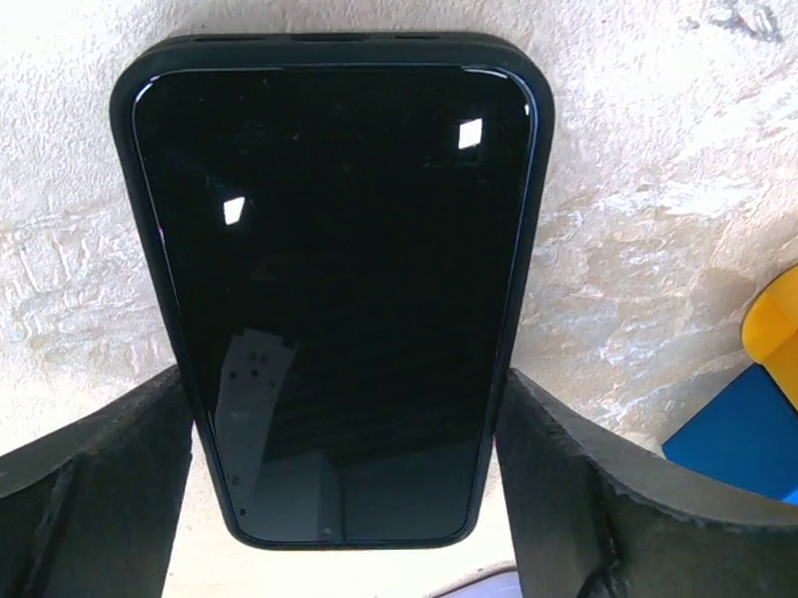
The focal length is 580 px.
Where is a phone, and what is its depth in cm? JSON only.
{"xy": [333, 154], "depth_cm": 9.6}
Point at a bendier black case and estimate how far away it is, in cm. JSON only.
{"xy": [475, 51], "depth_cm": 8.9}
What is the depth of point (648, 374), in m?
0.150
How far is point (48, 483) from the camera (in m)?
0.077
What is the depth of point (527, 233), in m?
0.106
